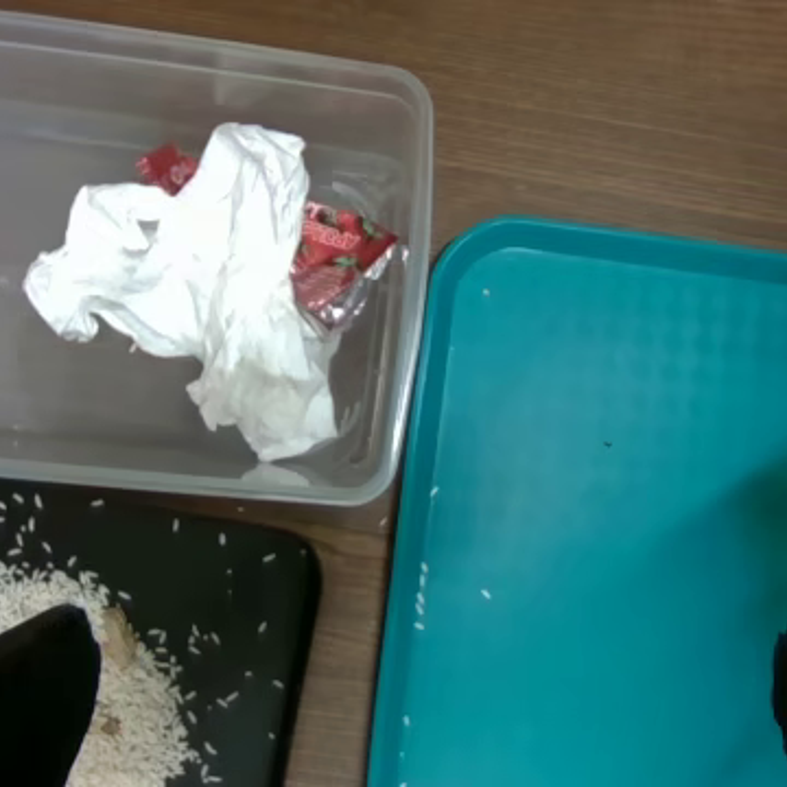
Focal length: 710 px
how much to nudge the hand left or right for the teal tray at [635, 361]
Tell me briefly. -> My estimate is 11.1 cm right.
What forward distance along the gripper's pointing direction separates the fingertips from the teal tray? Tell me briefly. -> About 30.0 cm along the axis.
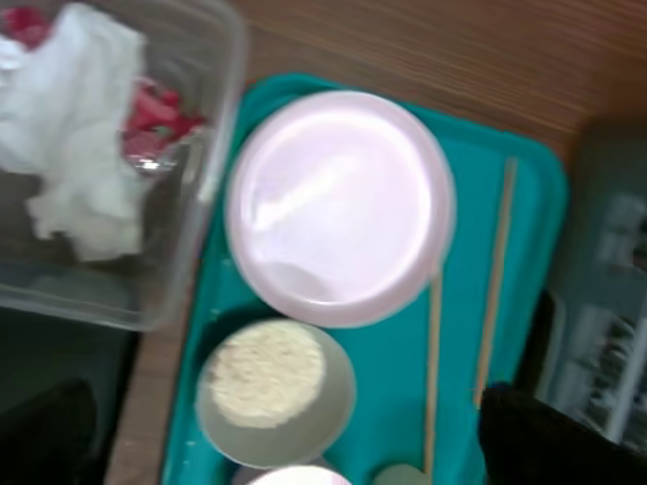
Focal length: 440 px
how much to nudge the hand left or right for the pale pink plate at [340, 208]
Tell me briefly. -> My estimate is 4.2 cm right.
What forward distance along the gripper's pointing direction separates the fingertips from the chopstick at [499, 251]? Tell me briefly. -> About 28.8 cm along the axis.
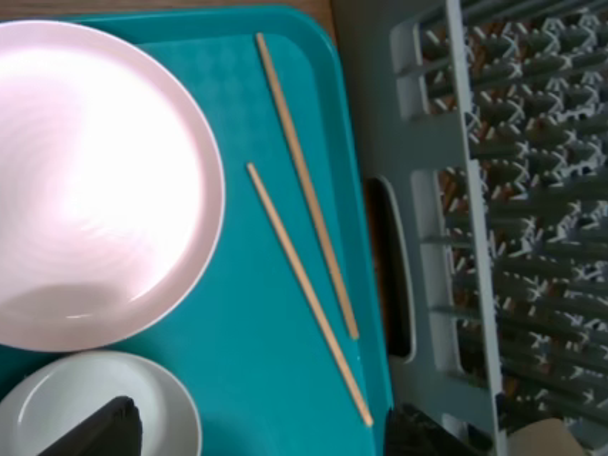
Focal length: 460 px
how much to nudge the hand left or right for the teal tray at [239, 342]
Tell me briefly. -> My estimate is 1.8 cm left.
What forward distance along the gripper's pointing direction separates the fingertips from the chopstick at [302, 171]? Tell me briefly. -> About 26.5 cm along the axis.
